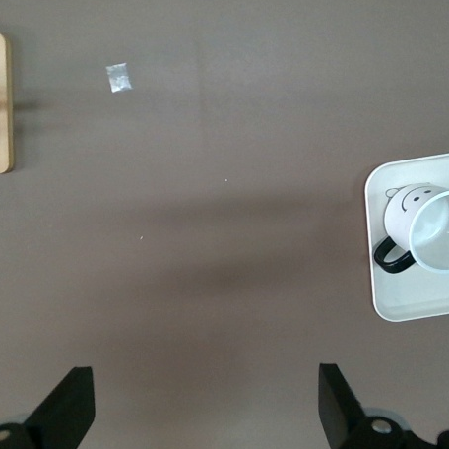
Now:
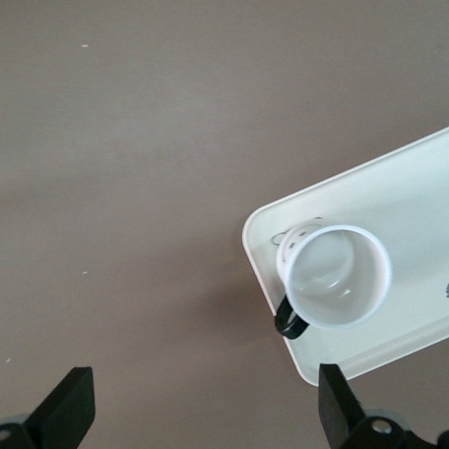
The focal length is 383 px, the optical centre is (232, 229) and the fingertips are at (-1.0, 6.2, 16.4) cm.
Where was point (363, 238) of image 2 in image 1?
out of view
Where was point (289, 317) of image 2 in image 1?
[388, 255]
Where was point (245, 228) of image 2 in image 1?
[370, 177]
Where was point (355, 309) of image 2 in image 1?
out of view
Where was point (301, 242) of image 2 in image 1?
[431, 197]
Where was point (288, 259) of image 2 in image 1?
[411, 208]
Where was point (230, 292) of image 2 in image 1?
[339, 226]
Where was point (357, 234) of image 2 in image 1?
out of view
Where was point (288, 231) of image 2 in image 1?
[404, 188]
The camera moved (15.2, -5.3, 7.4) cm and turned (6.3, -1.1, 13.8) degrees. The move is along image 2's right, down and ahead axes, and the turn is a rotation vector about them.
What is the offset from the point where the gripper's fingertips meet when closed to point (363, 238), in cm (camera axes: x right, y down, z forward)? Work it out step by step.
In image 1: out of view, so can't triangulate
Depth by eye: about 34.3 cm
Right of the camera = (x - centre x) * depth / focal length = (363 - 232) * 34.3 / 383 = 11.7 cm
Down from the camera = (y - centre y) * depth / focal length = (238 - 229) * 34.3 / 383 = 0.8 cm
From the fingertips = (right, down, depth) - fingertips = (11.7, 0.8, 34.3) - (-1.0, 6.2, 16.4) = (12.7, -5.4, 17.9) cm
Is that point where the fingertips would close? no
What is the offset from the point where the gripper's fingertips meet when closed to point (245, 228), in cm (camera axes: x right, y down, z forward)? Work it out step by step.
In image 1: (370, 177)
Lens distortion: small
With the camera's turn undone = (370, 177) rotated by (-6.3, 1.1, -13.8) degrees = (365, 187)
Disparity in x = 365 - 245 = 120 px
Pixels from centre = 365 - 232 = 133 px
Depth = (focal length * move right - pixels from centre * move ahead) / disparity = (383 * 15.2 - 133 * 7.4) / 120 = (5821.6 - 984.2) / 120 = 4837.4 / 120 = 40.3 cm
Right of the camera = (x - centre x) * depth / focal length = (245 - 232) * 40.3 / 383 = 1.4 cm
Down from the camera = (y - centre y) * depth / focal length = (228 - 229) * 40.3 / 383 = -0.1 cm
From the fingertips = (right, down, depth) - fingertips = (1.4, -0.1, 40.3) - (-1.0, 6.2, 16.4) = (2.4, -6.3, 23.9) cm
Is that point where the fingertips would close? no
